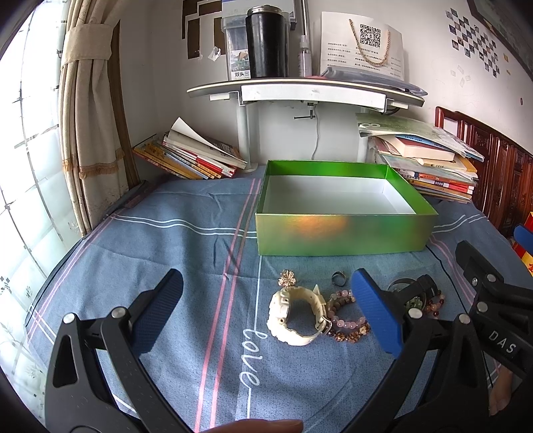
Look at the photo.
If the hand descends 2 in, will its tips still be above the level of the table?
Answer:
yes
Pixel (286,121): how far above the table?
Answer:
Its height is 4.9 in.
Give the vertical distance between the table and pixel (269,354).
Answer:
It's 0.0 in up.
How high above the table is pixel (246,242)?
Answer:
It's 0.0 in up.
